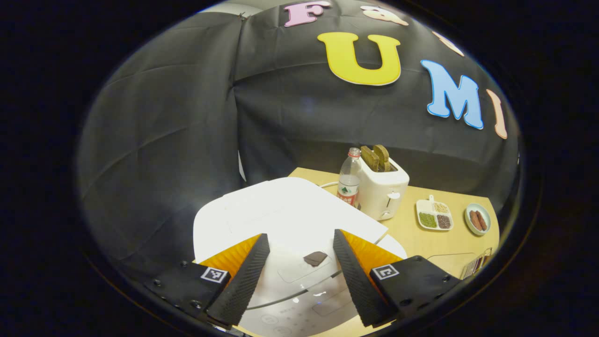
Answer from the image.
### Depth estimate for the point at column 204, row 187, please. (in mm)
Roughly 682 mm.

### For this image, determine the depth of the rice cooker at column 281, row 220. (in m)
Looks like 0.215 m.

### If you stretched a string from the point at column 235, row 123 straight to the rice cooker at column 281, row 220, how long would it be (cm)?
That's roughly 78.2 cm.

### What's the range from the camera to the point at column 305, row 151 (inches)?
That's 27.8 in.

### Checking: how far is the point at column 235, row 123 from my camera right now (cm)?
It's 78.7 cm away.

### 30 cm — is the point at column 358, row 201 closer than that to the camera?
No.

